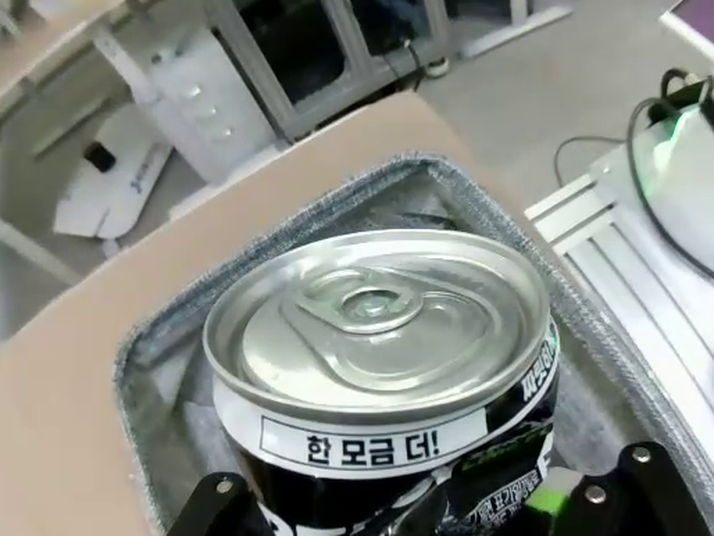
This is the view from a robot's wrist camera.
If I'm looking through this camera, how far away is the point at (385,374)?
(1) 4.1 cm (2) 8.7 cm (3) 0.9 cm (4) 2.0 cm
2
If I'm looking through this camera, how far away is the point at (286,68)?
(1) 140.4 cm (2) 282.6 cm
1
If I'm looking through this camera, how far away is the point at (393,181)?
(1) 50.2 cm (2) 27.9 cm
2
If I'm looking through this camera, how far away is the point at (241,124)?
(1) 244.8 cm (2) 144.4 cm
2
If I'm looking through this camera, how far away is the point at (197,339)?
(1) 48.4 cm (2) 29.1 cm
2
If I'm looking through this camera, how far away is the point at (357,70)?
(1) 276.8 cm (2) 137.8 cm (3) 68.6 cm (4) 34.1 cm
2
